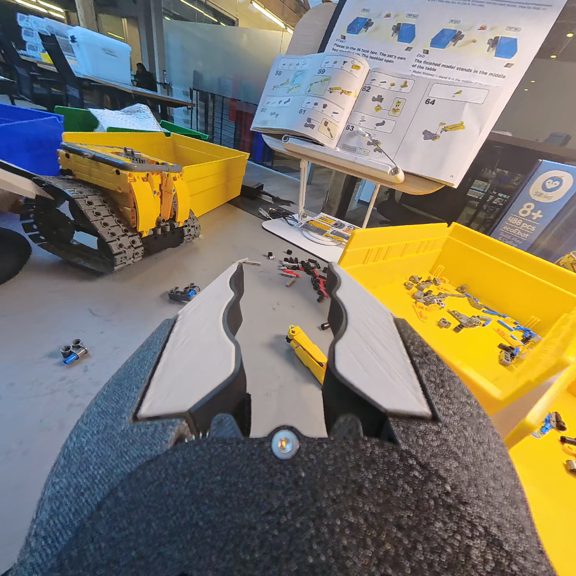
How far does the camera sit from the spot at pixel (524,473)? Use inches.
7.8 in, roughly.
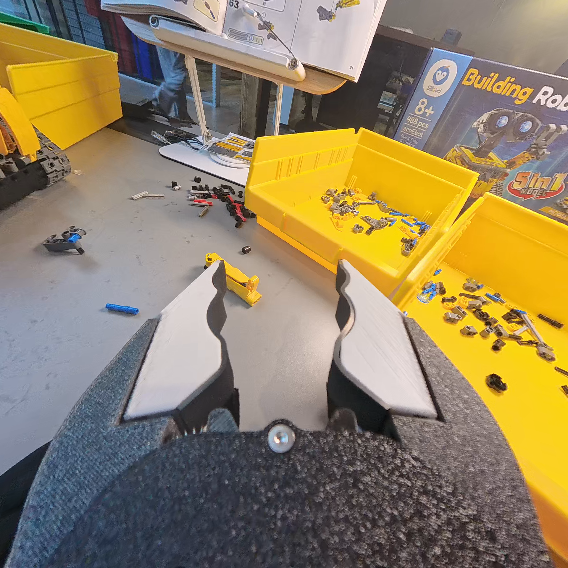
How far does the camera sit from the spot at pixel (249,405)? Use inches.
6.6 in, roughly.
